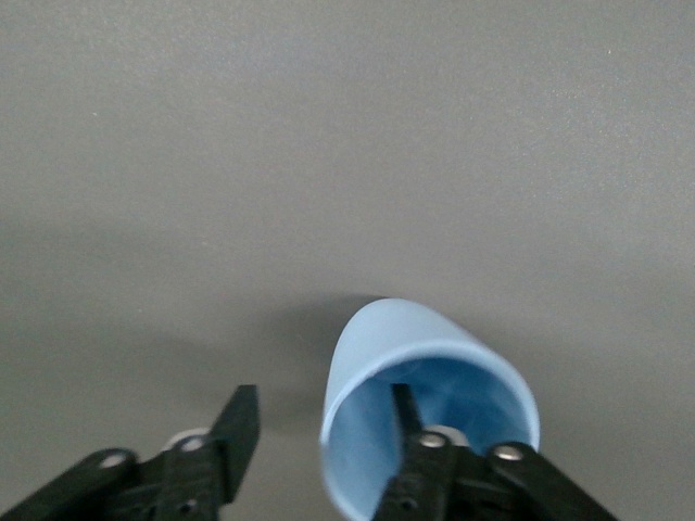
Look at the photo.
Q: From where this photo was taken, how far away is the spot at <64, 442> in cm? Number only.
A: 25
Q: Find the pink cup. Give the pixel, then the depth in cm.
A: not in view
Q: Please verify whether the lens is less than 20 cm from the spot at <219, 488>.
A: yes
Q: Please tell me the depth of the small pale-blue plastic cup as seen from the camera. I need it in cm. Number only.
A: 23
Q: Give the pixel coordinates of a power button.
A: not in frame
